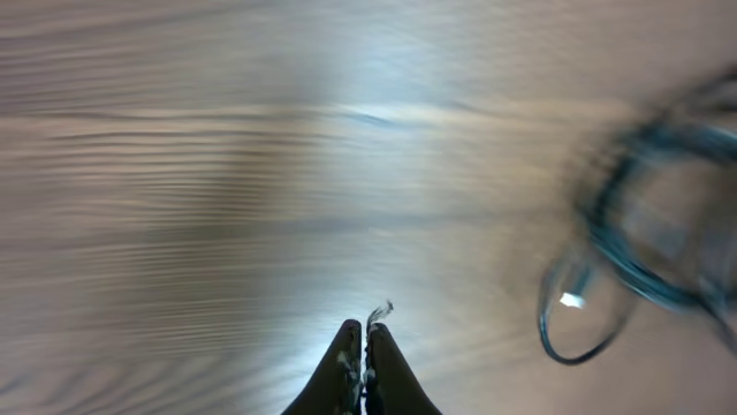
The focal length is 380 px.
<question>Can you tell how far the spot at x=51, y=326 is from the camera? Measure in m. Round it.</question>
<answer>Estimated at 0.24 metres.</answer>
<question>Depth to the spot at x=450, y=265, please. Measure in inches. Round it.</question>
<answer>The depth is 11 inches.</answer>
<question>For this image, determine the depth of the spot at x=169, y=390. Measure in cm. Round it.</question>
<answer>Roughly 26 centimetres from the viewpoint.</answer>
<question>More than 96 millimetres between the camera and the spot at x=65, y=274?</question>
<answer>Yes.</answer>
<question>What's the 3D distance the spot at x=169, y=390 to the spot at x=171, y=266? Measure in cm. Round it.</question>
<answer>Roughly 9 centimetres.</answer>
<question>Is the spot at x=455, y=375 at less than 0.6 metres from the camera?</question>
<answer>Yes.</answer>
